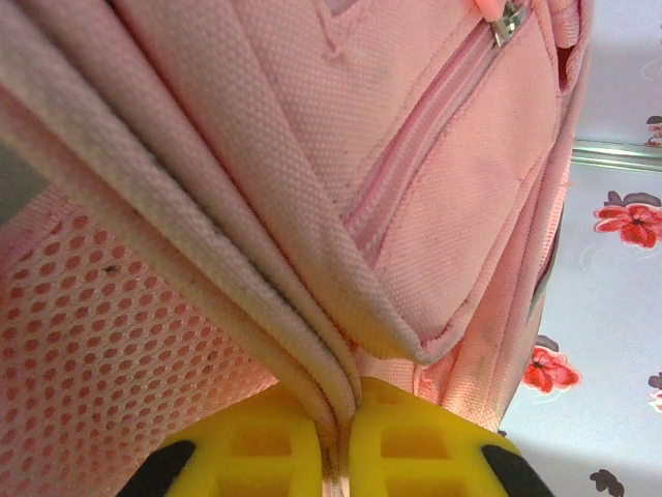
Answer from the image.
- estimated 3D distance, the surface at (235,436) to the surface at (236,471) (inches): 0.4
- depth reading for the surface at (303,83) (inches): 2.6
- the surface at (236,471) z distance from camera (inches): 2.3
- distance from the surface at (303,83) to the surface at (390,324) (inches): 1.7
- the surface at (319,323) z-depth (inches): 2.6
